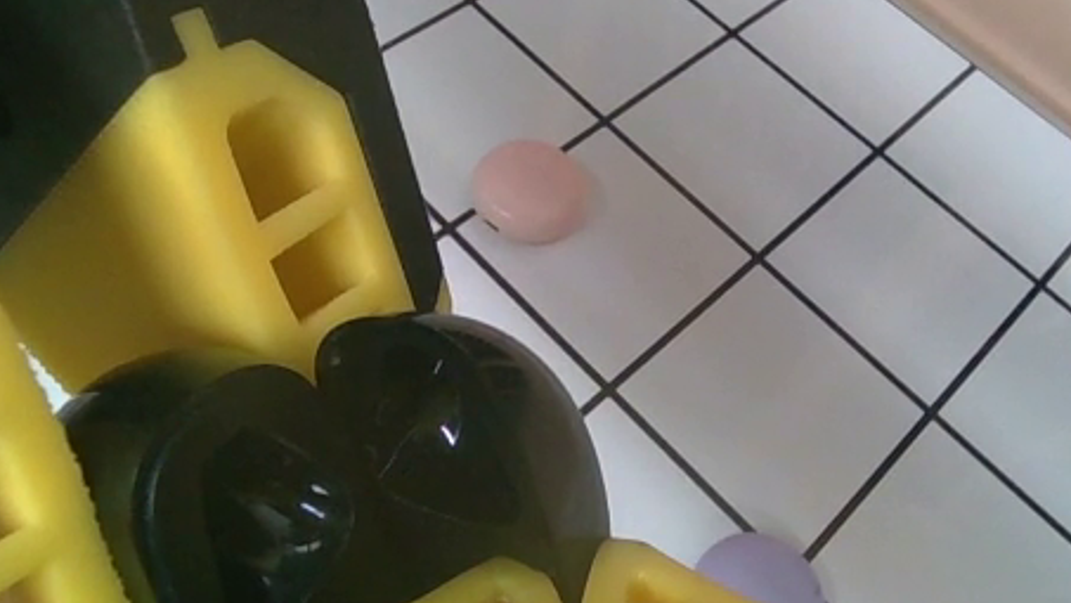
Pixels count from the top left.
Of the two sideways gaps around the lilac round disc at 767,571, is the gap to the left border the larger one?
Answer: yes
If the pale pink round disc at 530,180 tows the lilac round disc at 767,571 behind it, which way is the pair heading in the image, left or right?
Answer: left
